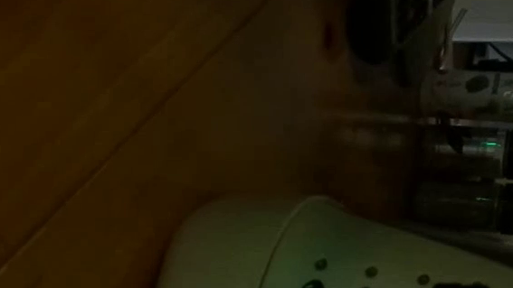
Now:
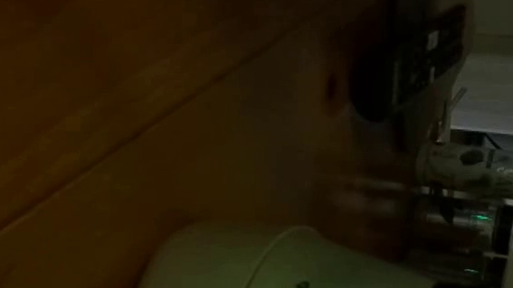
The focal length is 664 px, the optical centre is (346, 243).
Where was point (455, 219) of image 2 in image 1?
[464, 148]
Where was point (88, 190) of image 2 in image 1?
[100, 191]
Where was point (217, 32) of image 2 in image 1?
[208, 5]
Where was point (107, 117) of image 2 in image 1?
[109, 116]
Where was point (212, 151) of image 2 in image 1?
[216, 126]
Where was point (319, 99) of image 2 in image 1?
[318, 51]
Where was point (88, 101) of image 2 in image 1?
[88, 104]
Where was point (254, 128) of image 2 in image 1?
[255, 95]
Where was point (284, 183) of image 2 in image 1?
[290, 143]
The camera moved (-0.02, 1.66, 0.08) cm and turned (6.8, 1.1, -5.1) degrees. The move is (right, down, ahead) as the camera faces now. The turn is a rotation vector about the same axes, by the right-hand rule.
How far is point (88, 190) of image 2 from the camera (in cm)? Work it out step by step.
Same point in image 1: (100, 191)
Lens distortion: small
Corrected for the turn = (100, 191) rotated by (-6.8, -1.1, 5.1) degrees = (89, 247)
Disparity in y = 247 - 190 = 57 px
Pixels from centre = 247 - 243 = 4 px
Depth = (focal length × move down - pixels from centre × move ahead) / disparity = (664 × 1.66 - 4 × 0.08) / 57 = (1102.24 - 0.32) / 57 = 1101.92 / 57 = 19.3 cm
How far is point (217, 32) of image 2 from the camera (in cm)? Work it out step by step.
Same point in image 1: (208, 5)
Lens distortion: small
Corrected for the turn = (208, 5) rotated by (-6.8, -1.1, 5.1) degrees = (217, 79)
Disparity in y = 79 - 32 = 47 px
Pixels from centre = 79 - 243 = -164 px
Depth = (focal length × move down - pixels from centre × move ahead) / disparity = (664 × 1.66 - (-164) × 0.08) / 47 = (1102.24 - (-13.12)) / 47 = 1115.36 / 47 = 23.7 cm
